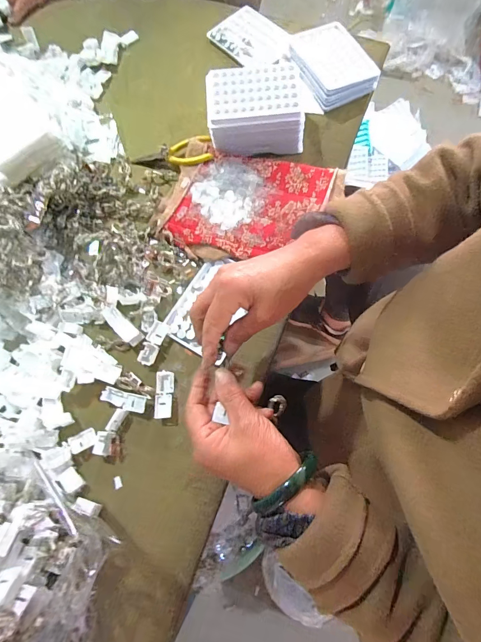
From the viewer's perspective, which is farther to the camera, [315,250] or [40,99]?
[40,99]

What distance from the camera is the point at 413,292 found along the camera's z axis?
0.286 meters

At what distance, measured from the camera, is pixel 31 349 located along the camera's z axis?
0.415 metres

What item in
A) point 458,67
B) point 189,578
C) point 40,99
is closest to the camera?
point 189,578

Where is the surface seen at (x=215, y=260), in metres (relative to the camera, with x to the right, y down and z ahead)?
(-0.029, -0.080, 0.443)

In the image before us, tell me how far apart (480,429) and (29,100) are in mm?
692

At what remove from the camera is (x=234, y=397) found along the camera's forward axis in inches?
11.43

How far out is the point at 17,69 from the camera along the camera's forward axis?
1.796ft

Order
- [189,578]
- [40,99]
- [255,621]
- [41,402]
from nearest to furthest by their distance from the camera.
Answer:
[189,578] < [41,402] < [40,99] < [255,621]

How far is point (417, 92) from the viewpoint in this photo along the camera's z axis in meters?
1.307

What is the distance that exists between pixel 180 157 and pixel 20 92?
0.260 meters

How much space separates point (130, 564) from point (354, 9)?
7.154 feet

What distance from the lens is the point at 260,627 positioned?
1.040 m

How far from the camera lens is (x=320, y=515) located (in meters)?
0.245

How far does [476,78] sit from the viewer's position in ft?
4.183

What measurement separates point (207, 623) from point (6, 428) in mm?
1001

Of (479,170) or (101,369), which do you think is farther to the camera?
(101,369)

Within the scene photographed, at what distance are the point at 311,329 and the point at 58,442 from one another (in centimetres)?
65.8

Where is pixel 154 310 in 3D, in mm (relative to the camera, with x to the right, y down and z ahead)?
(-107, -13, 440)

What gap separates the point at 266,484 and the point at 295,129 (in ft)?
1.434

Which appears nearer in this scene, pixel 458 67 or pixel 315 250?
pixel 315 250

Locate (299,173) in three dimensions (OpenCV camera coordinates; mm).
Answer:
(88, -207, 455)

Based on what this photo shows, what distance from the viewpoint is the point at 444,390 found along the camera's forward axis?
211mm
